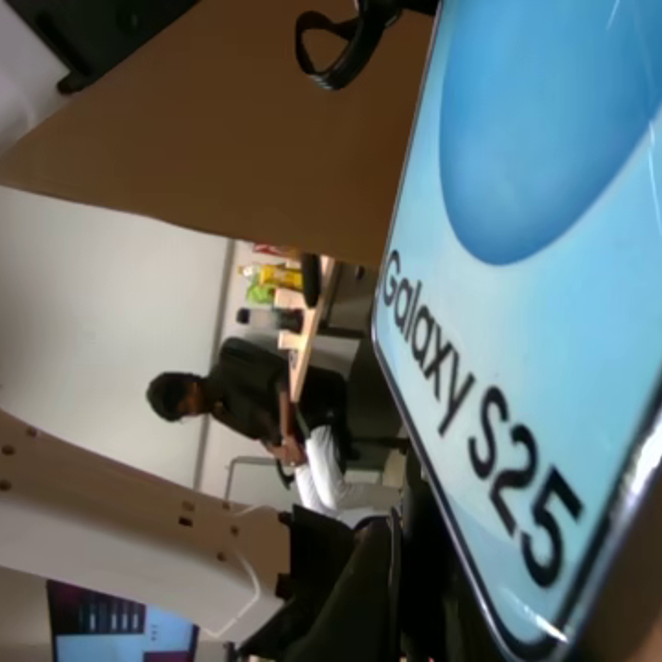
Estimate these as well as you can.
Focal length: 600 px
How far left or right, up or down, and forward or back must the fingertips move to reach the cyan phone at <655, 136>?
A. 1.5 cm right / 6.6 cm up / 3.3 cm back
B. 1.5 cm right / 6.6 cm down / 3.3 cm back
A. 1.5 cm right / 6.6 cm up / 3.3 cm back
